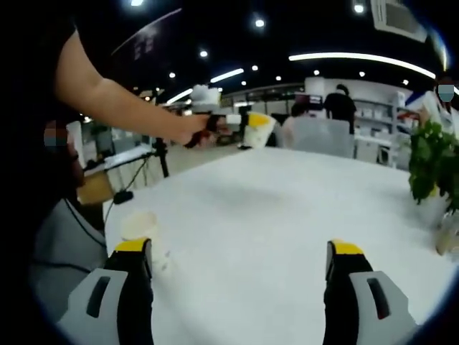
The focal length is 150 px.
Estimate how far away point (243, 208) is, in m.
0.420
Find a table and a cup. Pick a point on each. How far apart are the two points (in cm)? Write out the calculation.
Table: at (287, 208), depth: about 40.0 cm
Cup: at (257, 129), depth: about 34.1 cm
Offset across the image: about 21.9 cm
Depth offset = 40.0 - 34.1 = 5.9 cm
Distance = sqrt(offset across the image^2 + depth offset^2) = sqrt(21.9^2 + 5.9^2) = 22.7 cm
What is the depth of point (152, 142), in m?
0.602
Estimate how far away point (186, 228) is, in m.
0.349
